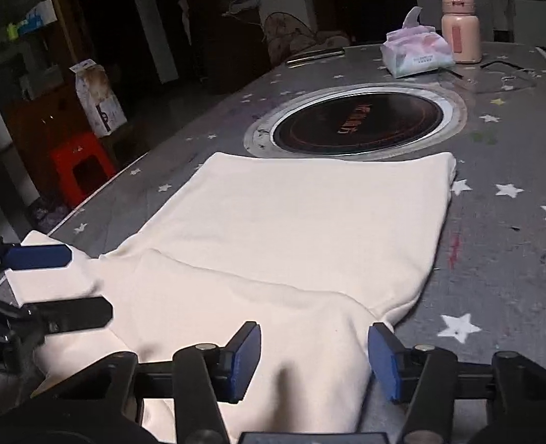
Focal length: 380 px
Prompt: Using depth, how far is the spot at pixel 126,82 from the spot at pixel 85,387, in mm?
Response: 5147 mm.

Prompt: Using depth, how far is the spot at pixel 331,175 from the spot at pixel 274,226, in mm?
Response: 83 mm.

Prompt: Using depth, how far is the spot at pixel 381,144 from the spot at pixel 311,381, in mm?
Response: 313 mm.

Prompt: Between the spot at pixel 538,341 and the spot at pixel 331,175, what's closest to the camera?
Response: The spot at pixel 538,341.

Prompt: Please compare the spot at pixel 126,82 and the spot at pixel 381,144 and say which is nearer to the camera.
Response: The spot at pixel 381,144.

Prompt: The spot at pixel 85,387 — depth, in mm?
Response: 74 mm.

Prompt: Distance from camera to the spot at pixel 311,381: does it exceed 330 mm? Answer yes or no.
Response: No.

Prompt: Find the distance between the spot at pixel 274,226 and the camera. Use mm.
Response: 311 mm.

